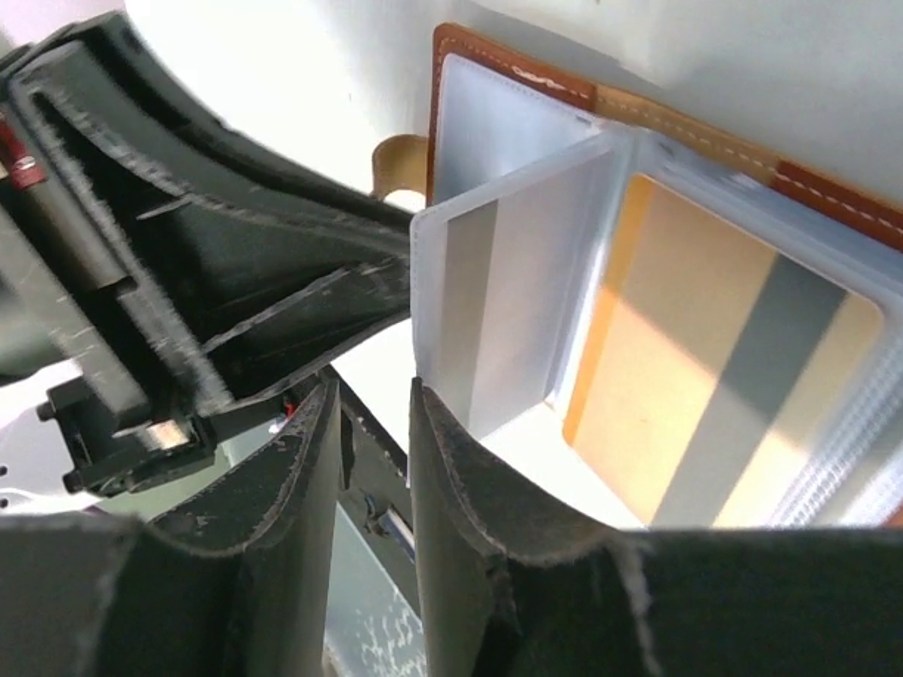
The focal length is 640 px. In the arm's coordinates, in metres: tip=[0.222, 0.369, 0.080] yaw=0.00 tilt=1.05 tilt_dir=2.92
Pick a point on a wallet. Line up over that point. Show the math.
Wallet: pixel (703, 323)
Where the gripper would land: (481, 349)
Error right in the image ≈ 0.038 m
Error up in the image ≈ 0.026 m
Image right, in the arm's axes = (cos(yaw), sin(yaw)) = (cos(0.00), sin(0.00)) = (1.000, 0.000)
Image up, in the arm's axes = (-sin(yaw), cos(yaw)) = (0.000, 1.000)
Move = error right × image right + error up × image up = 0.038 × (1.000, 0.000) + 0.026 × (0.000, 1.000) = (0.038, 0.026) m
New position = tip + move = (0.222, 0.369) + (0.038, 0.026) = (0.260, 0.395) m
Distance to move = √(0.038² + 0.026²) = 0.046 m
Lined up before moving (within 0.02 m)? 0.046 ≥ 0.02, so no
